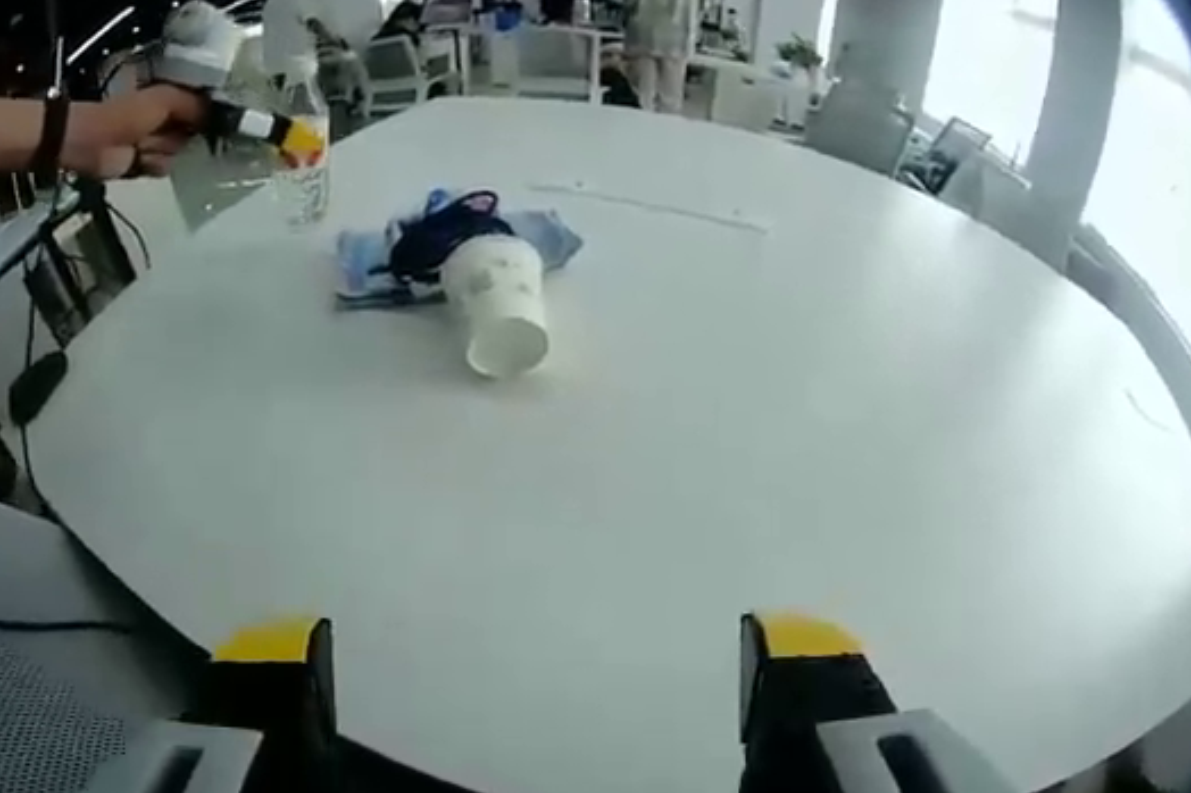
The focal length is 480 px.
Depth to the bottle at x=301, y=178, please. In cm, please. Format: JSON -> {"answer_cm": 36.6}
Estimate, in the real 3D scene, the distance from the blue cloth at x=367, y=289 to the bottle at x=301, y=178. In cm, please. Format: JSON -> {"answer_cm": 13.9}
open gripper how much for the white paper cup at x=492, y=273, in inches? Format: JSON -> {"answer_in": 2.1}
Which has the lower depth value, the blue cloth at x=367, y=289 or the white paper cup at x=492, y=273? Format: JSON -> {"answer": "white paper cup"}
